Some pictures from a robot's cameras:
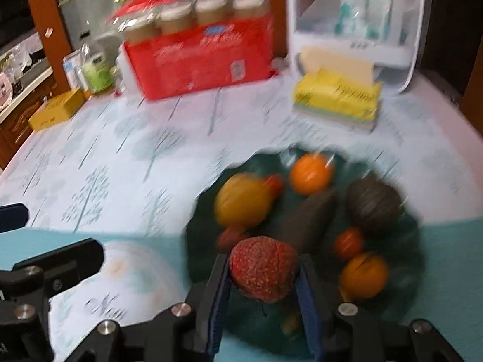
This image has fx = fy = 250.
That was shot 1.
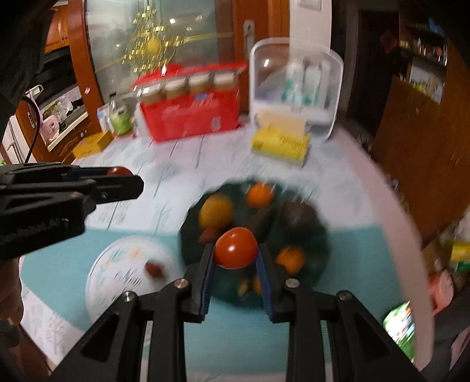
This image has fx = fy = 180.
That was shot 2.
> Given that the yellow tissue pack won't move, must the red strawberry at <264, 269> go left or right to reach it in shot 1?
right
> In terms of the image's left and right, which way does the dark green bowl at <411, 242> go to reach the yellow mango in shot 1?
left
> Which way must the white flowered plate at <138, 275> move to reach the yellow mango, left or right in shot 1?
right
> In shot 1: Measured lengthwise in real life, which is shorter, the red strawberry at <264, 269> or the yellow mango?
the red strawberry
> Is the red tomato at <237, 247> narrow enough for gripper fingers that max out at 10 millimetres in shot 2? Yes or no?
no
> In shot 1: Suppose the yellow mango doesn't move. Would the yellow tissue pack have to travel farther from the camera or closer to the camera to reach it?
closer
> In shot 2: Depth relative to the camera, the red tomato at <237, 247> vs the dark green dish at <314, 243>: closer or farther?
closer
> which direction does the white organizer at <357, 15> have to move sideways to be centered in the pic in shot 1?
left
